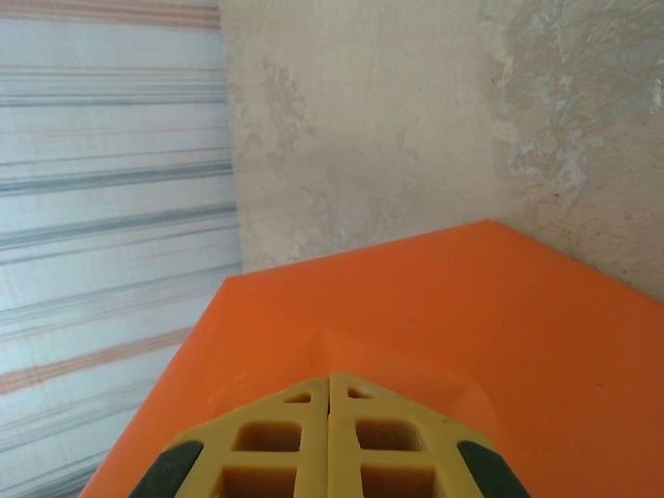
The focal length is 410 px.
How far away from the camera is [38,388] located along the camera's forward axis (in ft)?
2.156

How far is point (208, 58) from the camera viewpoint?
24.33 inches

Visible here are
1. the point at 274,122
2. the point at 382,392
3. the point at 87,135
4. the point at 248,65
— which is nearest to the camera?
the point at 382,392

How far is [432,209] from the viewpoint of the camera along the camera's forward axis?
0.274 metres

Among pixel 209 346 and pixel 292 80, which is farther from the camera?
pixel 292 80

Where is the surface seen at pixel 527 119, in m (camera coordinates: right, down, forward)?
(0.099, -0.063, 0.203)

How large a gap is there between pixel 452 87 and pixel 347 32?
12.5 cm

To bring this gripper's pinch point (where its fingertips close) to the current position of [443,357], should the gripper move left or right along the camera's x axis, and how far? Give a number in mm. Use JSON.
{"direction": "right", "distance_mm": 34}

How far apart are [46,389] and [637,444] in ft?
2.626

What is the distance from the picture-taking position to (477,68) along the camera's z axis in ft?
0.731

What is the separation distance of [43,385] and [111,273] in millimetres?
216

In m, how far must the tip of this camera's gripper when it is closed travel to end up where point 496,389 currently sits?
0.051

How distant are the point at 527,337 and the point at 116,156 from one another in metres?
0.626

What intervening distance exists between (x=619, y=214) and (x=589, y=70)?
6.3 centimetres

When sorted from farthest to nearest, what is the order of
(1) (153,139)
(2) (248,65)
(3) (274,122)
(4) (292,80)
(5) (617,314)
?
(1) (153,139)
(2) (248,65)
(3) (274,122)
(4) (292,80)
(5) (617,314)

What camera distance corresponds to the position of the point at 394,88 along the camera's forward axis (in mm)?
284

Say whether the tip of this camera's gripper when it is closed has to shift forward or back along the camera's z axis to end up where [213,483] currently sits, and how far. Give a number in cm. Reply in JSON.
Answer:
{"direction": "back", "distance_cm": 3.9}

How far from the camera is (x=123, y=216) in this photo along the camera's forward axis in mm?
636

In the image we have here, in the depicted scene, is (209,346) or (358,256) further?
(358,256)

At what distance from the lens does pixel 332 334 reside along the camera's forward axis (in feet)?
0.428

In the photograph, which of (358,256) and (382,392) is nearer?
(382,392)

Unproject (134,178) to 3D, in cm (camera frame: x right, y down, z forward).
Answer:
(-30.0, -10.4, 62.5)

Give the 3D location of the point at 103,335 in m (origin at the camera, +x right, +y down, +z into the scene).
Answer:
(-0.379, 0.149, 0.680)

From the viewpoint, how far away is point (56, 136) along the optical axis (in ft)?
1.837

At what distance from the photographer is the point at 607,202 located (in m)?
0.178

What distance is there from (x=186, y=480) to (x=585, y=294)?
0.167 metres

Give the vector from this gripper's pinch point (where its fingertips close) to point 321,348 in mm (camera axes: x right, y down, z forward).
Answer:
(-3, -3, 31)
